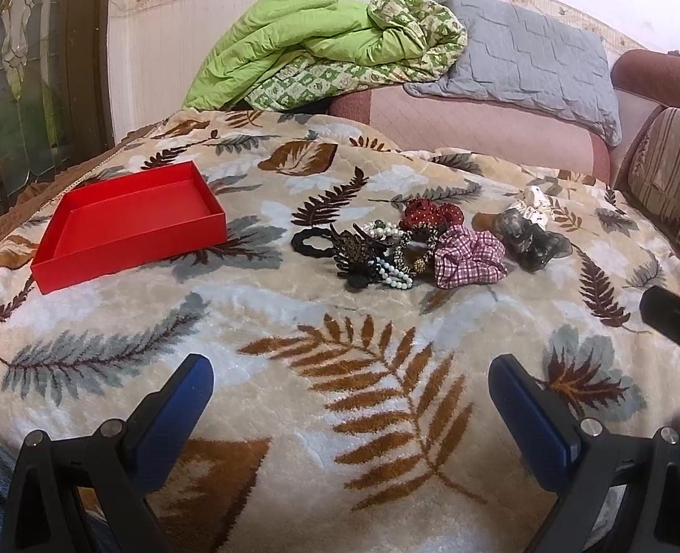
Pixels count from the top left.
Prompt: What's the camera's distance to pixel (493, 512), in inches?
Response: approximately 6 inches

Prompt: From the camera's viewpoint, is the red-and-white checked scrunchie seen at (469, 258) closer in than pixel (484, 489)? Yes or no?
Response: no

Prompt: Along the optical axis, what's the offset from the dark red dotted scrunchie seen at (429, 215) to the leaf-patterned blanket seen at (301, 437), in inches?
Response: approximately -8 inches

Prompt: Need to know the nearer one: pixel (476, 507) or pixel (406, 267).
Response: pixel (476, 507)

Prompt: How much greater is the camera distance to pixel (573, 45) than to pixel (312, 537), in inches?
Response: approximately 17 inches

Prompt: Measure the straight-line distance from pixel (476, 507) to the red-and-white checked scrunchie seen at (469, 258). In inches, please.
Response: approximately 9 inches

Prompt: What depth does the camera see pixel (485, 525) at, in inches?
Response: approximately 5 inches

